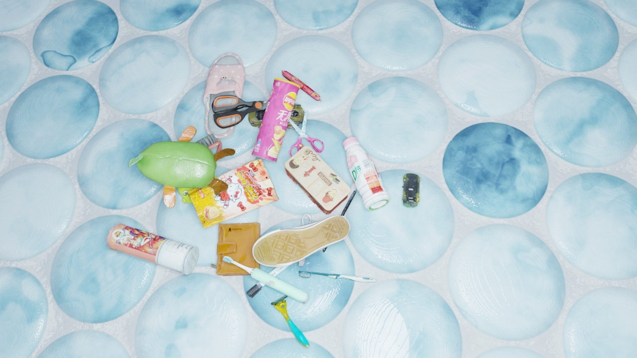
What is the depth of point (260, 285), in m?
1.10
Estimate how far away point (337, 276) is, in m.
1.10
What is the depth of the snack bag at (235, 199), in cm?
117.3
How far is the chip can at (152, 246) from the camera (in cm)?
112.9
